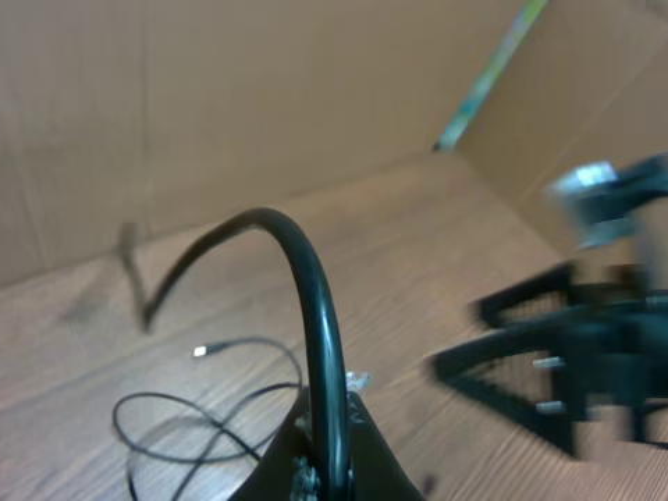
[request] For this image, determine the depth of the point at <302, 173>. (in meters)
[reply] 0.819 meters.
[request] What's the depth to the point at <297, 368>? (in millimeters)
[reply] 650 millimeters.
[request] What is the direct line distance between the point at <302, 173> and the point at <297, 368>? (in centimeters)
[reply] 35.2 centimeters.
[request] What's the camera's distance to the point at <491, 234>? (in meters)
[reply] 0.960 meters.
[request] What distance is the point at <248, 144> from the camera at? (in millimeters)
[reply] 677 millimeters.
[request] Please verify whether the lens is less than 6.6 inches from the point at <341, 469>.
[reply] Yep.
